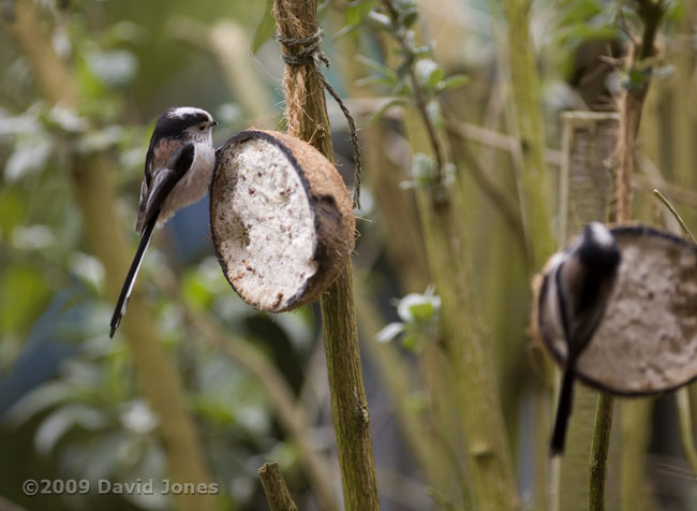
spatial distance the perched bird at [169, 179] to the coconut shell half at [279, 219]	3 in
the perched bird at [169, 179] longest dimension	6 in
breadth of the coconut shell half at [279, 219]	4 in
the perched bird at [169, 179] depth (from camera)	25 in
